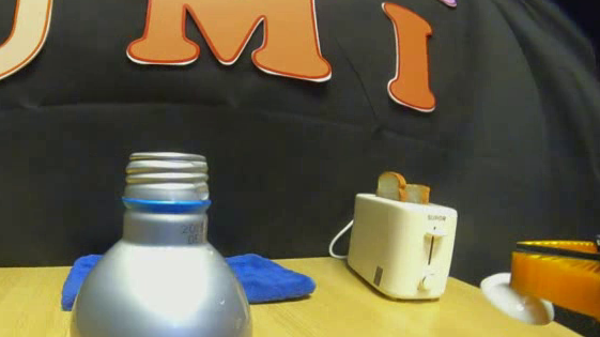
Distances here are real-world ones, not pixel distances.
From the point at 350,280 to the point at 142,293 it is 0.39 m.
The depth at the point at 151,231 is 0.08 m.
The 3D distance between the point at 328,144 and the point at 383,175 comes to 0.09 m.
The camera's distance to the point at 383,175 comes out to 0.48 m.
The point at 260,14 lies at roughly 0.43 m from the camera.
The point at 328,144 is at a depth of 0.49 m.
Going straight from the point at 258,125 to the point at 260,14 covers 0.18 m.
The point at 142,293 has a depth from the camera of 0.07 m.
